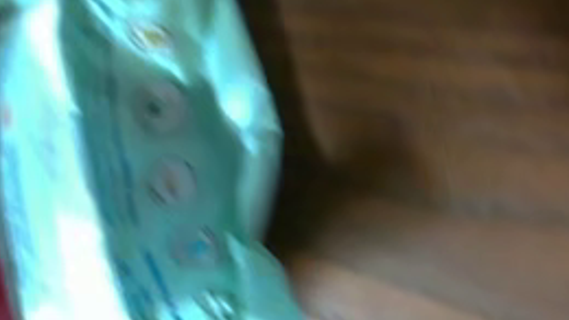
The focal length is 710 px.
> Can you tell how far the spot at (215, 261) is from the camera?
Looks like 0.143 metres.
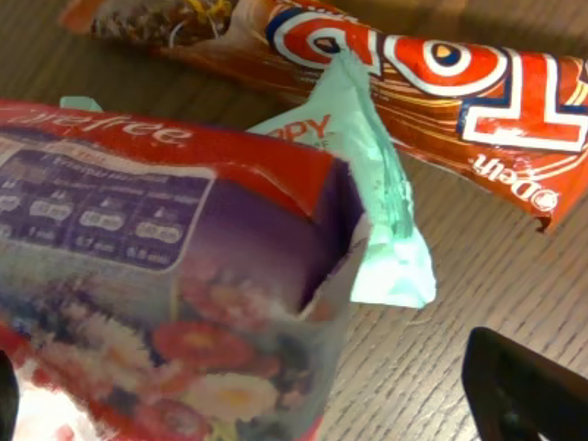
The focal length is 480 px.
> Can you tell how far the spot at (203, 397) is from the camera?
Looks like 0.083 metres.
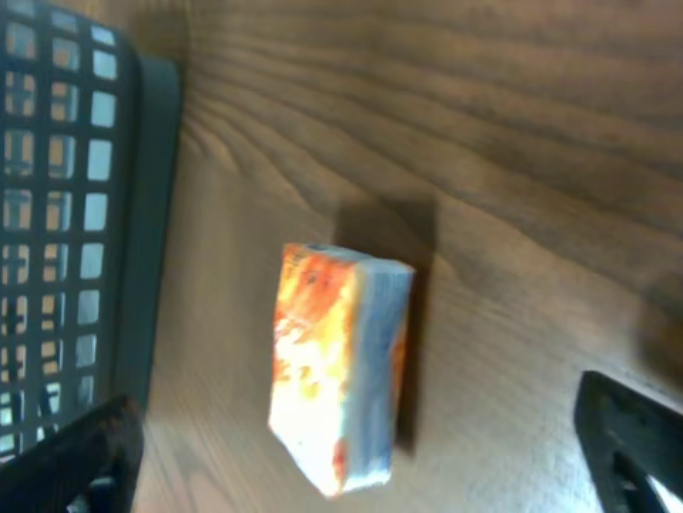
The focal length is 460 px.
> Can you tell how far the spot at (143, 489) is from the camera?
Looks like 0.418 metres.
